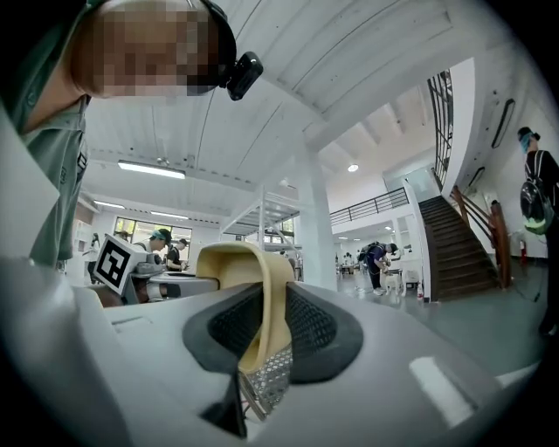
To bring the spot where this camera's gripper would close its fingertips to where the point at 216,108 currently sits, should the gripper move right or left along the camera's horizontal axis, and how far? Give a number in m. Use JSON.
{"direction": "left", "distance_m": 0.736}

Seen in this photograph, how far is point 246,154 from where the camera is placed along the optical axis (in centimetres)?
201.8

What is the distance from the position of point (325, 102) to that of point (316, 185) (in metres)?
1.005

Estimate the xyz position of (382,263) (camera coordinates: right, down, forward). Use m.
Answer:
(2.325, 0.969, 2.442)

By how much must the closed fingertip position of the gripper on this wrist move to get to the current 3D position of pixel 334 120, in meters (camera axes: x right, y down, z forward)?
(0.614, -1.149, 1.071)

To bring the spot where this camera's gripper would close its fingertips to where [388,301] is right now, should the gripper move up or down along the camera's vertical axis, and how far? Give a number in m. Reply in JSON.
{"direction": "down", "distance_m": 1.483}

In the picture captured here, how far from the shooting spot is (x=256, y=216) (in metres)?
1.763

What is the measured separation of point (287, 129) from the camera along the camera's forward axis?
5.197 feet

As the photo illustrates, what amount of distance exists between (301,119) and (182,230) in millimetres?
5589

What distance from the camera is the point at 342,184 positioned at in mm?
7036

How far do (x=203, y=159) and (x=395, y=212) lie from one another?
696.0 centimetres

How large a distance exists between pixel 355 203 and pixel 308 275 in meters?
6.597

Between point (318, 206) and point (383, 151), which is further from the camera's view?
point (383, 151)

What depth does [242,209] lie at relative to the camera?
11.833 feet

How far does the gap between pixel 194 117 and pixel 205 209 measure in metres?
3.168

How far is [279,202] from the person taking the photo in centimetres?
140.3

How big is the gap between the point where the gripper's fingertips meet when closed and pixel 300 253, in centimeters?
127.9

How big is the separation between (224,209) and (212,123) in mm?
3124

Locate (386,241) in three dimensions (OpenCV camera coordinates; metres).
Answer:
(5.746, 1.134, 5.840)

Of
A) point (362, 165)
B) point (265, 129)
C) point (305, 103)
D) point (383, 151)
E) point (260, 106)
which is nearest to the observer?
point (305, 103)

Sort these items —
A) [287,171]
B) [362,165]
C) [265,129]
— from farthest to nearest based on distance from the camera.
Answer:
[362,165], [287,171], [265,129]

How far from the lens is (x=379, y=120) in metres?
3.810

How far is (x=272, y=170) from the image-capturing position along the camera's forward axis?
2.199 metres

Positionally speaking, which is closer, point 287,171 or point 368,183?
point 287,171

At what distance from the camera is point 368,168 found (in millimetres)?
5765

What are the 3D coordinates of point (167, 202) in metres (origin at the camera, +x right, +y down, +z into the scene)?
(-3.423, -0.555, 3.343)

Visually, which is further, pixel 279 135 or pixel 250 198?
pixel 250 198
